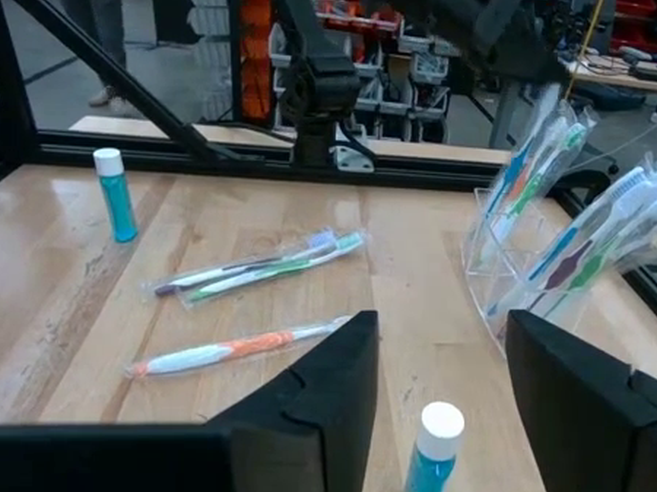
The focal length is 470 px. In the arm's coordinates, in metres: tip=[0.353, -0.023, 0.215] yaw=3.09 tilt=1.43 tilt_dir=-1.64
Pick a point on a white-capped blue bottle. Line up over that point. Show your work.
White-capped blue bottle: at (441, 415)
Where the gripper would land: below the picture
Offset right in the picture: about 0.028 m
Offset up in the picture: about 0.085 m
Picture right, in the arm's axes = (cos(yaw), sin(yaw)) = (cos(3.09), sin(3.09)) = (-0.999, 0.052)
Picture up, in the arm's axes = (-sin(yaw), cos(yaw)) = (-0.052, -0.999)
Move = offset right * picture right + offset up * picture up = 0.028 * (-0.999, 0.052) + 0.085 * (-0.052, -0.999) = (-0.032, -0.083) m
Target = tip + move = (0.353, -0.023) + (-0.032, -0.083) = (0.321, -0.106) m
Length of the move = sqrt((-0.032)^2 + (-0.083)^2) = 0.089 m
Lined up already (within 0.02 m)? 0.089 >= 0.02, so no
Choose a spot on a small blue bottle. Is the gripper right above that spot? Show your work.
Small blue bottle: at (110, 170)
Where the gripper would land: below the picture
Offset right in the picture: about -0.270 m
Offset up in the picture: about 0.333 m
Picture right, in the arm's axes = (cos(yaw), sin(yaw)) = (cos(3.09), sin(3.09)) = (-0.999, 0.052)
Picture up, in the arm's axes = (-sin(yaw), cos(yaw)) = (-0.052, -0.999)
Move = offset right * picture right + offset up * picture up = -0.270 * (-0.999, 0.052) + 0.333 * (-0.052, -0.999) = (0.252, -0.347) m
Target = tip + move = (0.353, -0.023) + (0.252, -0.347) = (0.605, -0.370) m
Length of the move = sqrt(0.252^2 + (-0.347)^2) = 0.429 m
Lined up (within 0.02 m)? 0.429 >= 0.02, so no
